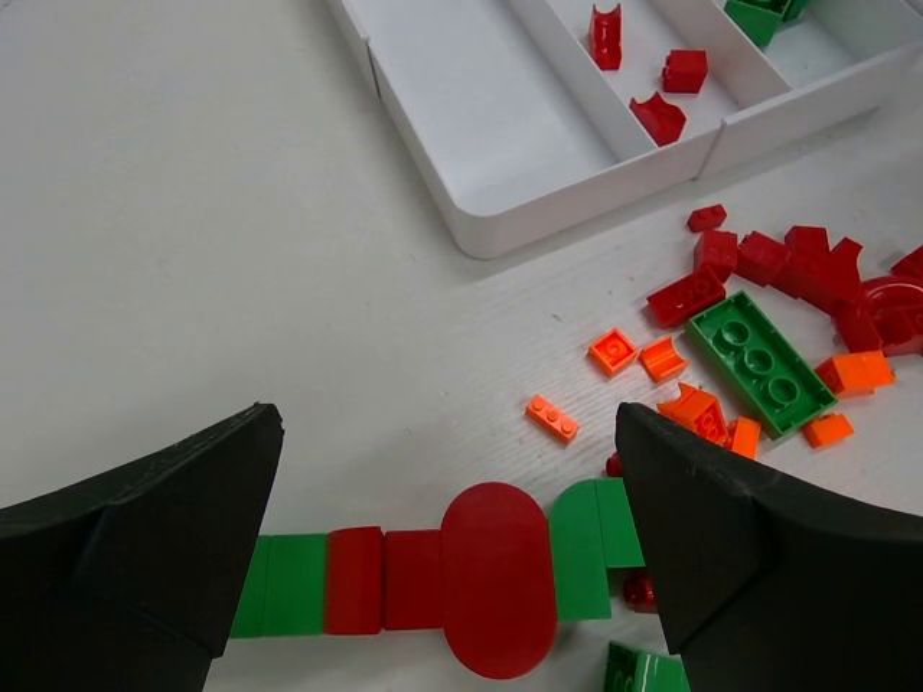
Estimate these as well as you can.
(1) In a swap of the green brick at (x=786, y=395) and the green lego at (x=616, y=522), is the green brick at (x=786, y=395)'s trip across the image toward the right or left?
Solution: left
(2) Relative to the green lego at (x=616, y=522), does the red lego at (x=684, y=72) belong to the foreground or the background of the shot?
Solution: the background
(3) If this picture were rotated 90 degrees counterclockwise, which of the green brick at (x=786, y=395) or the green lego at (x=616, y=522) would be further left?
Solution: the green brick
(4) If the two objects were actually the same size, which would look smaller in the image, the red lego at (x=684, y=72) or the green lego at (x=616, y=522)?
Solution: the red lego
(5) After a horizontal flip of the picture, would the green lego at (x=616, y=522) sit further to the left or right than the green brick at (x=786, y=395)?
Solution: right
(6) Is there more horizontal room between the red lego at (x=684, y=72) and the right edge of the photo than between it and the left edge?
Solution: no
